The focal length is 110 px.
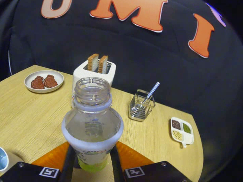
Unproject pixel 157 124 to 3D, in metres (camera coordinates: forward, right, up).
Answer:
(0.429, 0.157, -0.155)

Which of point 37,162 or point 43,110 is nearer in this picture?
point 37,162

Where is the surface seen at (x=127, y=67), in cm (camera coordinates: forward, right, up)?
(53.6, 3.3, 13.0)

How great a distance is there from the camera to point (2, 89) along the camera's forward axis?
0.291 meters

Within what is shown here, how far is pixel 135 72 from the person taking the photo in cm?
54.2

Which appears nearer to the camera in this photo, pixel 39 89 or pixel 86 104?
pixel 86 104

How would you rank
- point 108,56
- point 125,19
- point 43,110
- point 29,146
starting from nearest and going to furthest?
point 29,146 < point 43,110 < point 125,19 < point 108,56

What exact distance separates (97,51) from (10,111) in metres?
0.492

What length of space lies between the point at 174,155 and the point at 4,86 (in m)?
0.817

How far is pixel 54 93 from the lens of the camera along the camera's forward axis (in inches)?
16.08

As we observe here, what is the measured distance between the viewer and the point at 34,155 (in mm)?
169

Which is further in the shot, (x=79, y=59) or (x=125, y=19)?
(x=79, y=59)

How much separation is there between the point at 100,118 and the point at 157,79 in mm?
508

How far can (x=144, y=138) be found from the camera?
35.0 cm

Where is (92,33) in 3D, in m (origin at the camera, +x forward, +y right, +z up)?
(0.461, -0.122, 0.322)

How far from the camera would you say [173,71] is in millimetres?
512

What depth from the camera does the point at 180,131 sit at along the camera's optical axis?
40.2cm

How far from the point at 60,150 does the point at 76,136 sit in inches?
1.80

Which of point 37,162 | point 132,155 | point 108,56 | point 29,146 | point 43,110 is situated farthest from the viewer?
point 108,56

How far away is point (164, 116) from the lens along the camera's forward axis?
0.494 meters

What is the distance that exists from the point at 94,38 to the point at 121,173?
56.5 centimetres

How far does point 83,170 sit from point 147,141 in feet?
0.760

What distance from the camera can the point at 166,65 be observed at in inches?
19.73
